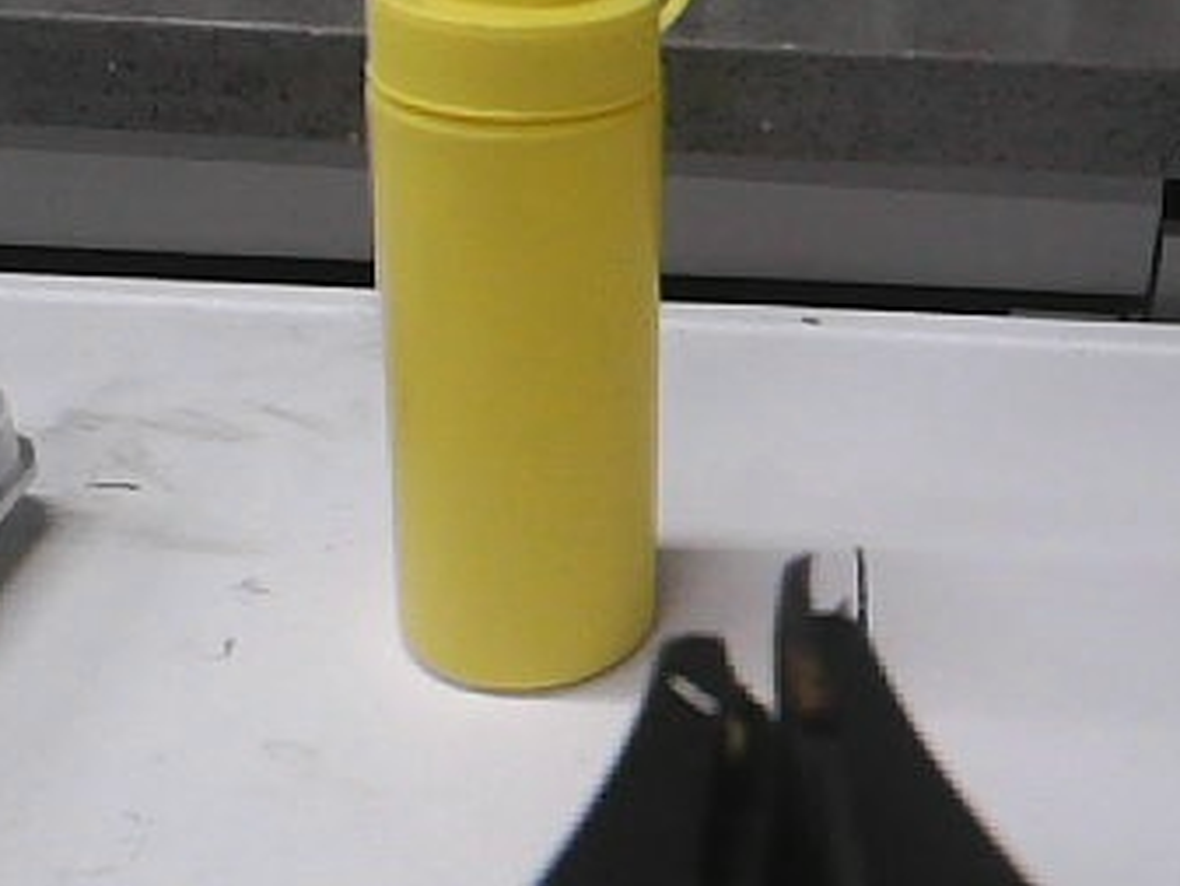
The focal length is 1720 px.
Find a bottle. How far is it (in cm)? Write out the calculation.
Location: (516, 33)
Edges: (372, 150), (660, 187)
Span in the image = sqrt((660 - 372)**2 + (187 - 150)**2) = 290 px
Physical span ~ 6.1 cm
Distance = focal length * physical span / span in the image = 1720 * 6.1 / 290 = 36.2 cm
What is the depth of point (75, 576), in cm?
44.4
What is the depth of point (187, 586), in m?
0.441
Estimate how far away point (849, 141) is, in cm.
57.2
